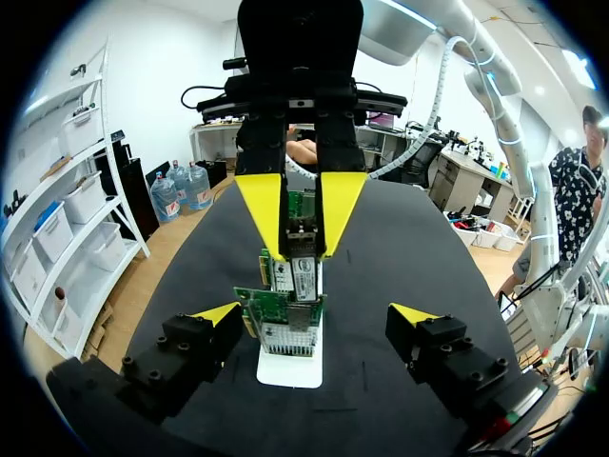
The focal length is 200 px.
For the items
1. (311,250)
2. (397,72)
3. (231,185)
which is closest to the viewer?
(311,250)

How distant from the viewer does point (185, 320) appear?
6.5cm

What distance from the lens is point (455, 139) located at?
5.140ft

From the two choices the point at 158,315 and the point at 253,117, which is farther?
the point at 158,315

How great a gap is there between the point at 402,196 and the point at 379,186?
0.089 meters

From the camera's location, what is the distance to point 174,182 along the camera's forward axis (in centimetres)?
163.4

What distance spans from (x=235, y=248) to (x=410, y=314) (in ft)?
1.163

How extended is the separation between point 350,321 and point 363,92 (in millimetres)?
278

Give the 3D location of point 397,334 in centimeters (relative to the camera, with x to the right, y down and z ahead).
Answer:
(4.4, 5.3, 8.9)

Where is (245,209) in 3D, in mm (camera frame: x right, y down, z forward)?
(-172, -58, 487)

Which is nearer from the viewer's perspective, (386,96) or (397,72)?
(386,96)

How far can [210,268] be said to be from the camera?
328 millimetres

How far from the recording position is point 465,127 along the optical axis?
7.068 feet

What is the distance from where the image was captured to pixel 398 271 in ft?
1.163

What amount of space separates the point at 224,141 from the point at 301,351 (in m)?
3.468

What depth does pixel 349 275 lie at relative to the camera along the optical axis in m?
0.343

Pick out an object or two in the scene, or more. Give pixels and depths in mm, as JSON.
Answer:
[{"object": "green circuit card", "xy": [282, 319], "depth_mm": 149}, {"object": "small silver metal optical module", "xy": [303, 275], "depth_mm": 102}, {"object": "white plastic stand", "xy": [291, 368], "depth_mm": 206}]

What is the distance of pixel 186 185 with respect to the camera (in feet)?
5.374
